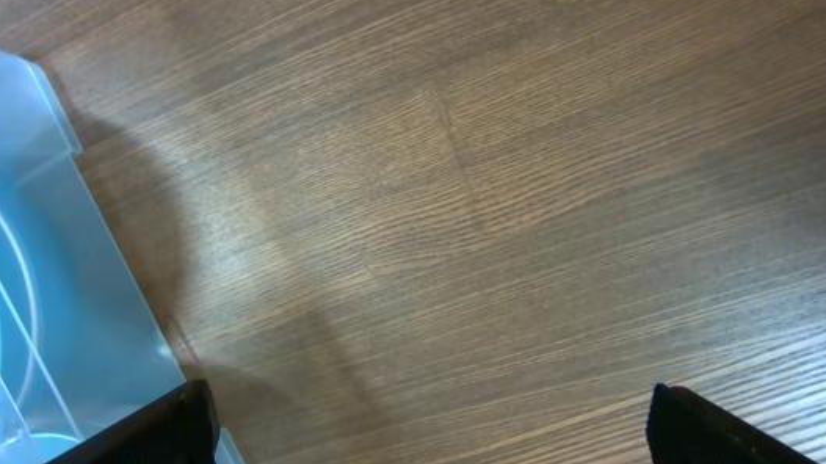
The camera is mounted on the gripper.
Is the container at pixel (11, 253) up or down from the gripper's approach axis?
down
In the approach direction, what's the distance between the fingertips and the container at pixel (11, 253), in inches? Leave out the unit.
6.2
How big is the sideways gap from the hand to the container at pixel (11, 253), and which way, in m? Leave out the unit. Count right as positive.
-0.227
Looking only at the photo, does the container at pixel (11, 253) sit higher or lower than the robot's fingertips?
higher
